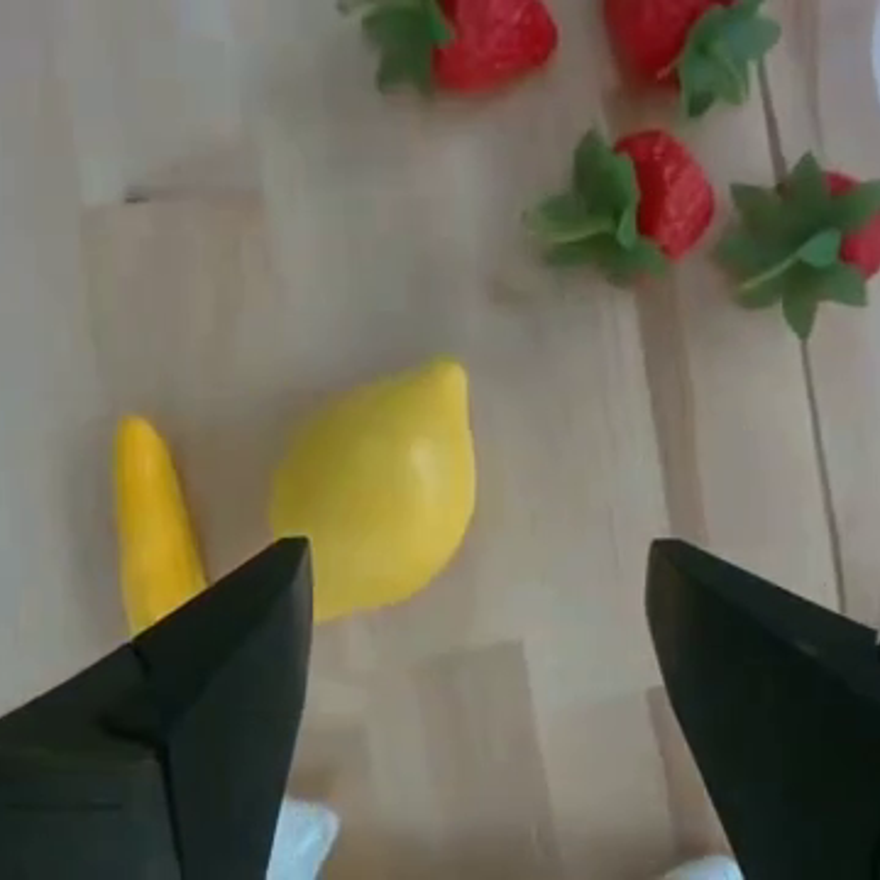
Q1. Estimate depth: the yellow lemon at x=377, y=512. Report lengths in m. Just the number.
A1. 0.16

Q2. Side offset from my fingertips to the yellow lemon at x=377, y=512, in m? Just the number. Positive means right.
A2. -0.02

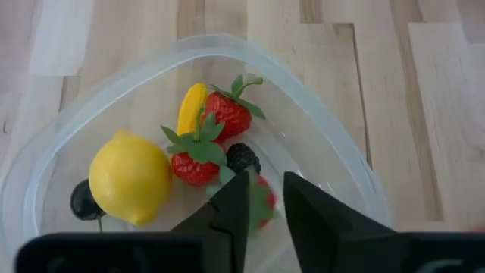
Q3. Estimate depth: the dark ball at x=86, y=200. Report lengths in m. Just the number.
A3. 0.15

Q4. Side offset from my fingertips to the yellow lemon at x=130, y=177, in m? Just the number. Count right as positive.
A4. -0.07

